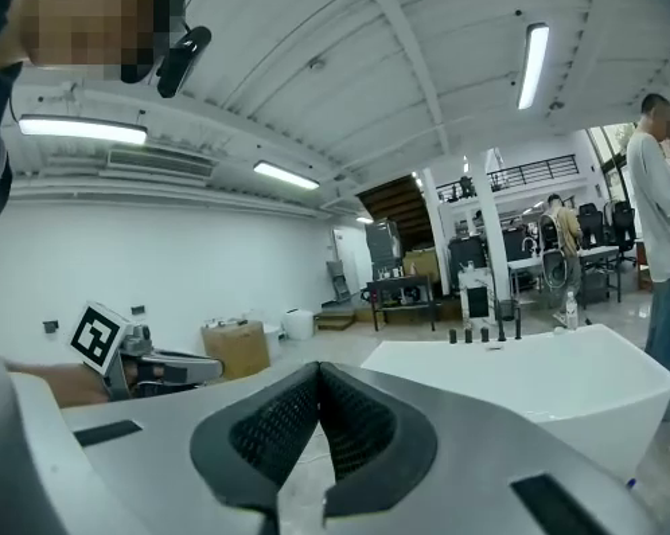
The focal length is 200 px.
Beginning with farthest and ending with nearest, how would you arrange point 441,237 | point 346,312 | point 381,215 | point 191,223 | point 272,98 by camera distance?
point 381,215 > point 346,312 > point 441,237 > point 191,223 > point 272,98

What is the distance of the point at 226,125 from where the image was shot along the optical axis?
5.057ft

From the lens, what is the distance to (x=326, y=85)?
1.541 metres

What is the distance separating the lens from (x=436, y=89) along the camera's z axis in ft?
5.449

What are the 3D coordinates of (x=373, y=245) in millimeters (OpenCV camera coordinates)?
(768, -443, 4007)

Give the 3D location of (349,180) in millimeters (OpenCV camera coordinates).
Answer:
(265, -1570, 3498)

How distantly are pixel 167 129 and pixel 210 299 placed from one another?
2335 mm

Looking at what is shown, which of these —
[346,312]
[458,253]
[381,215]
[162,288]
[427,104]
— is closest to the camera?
[427,104]

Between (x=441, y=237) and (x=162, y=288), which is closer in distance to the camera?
(x=162, y=288)

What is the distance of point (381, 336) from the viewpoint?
3057mm

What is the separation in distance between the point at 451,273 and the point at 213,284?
3.982 m

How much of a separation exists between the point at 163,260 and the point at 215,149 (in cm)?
165.4

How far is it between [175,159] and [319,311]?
3.983 metres

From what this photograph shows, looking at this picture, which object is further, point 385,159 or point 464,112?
point 385,159

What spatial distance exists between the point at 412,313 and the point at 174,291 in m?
3.790

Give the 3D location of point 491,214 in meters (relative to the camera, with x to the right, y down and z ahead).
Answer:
(2.372, -0.792, 2.606)

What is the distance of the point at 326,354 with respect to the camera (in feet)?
9.020

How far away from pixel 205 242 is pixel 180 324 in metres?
1.288

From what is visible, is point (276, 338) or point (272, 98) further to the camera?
point (276, 338)

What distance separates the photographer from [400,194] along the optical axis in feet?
13.598

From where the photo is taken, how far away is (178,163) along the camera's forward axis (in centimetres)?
184.7

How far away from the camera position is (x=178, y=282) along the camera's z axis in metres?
2.405

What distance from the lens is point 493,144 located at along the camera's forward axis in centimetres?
247.0
